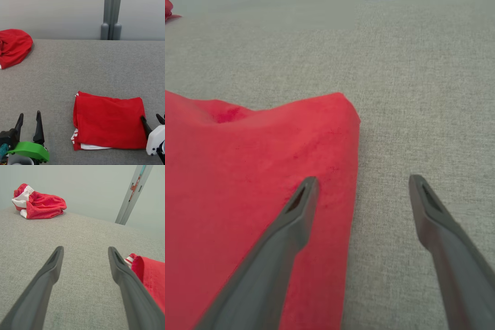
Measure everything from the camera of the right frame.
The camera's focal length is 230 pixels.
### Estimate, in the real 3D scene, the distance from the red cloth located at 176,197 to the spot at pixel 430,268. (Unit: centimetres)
It's about 14.3 cm.

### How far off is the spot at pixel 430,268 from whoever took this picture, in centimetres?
11.3 cm, roughly.

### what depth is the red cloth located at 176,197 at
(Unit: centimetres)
Approximately 13.3 cm.

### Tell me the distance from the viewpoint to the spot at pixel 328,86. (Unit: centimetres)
19.7 cm, roughly.

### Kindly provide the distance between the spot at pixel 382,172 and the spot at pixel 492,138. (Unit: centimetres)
7.8 cm or so.

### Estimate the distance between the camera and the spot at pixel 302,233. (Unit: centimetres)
Somewhere near 8.6 cm.

